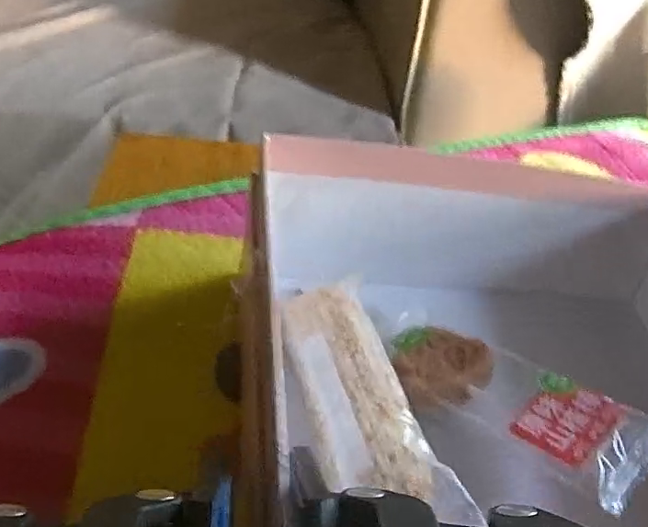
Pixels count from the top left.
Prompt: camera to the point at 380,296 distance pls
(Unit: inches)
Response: roughly 10.9 in

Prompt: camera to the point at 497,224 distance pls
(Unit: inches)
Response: roughly 11.0 in

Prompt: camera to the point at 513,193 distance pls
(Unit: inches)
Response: roughly 10.9 in

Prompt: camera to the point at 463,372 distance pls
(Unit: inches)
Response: roughly 9.3 in

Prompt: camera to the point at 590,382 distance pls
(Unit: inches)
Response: roughly 10.0 in

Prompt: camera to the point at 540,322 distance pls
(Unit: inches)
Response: roughly 10.9 in

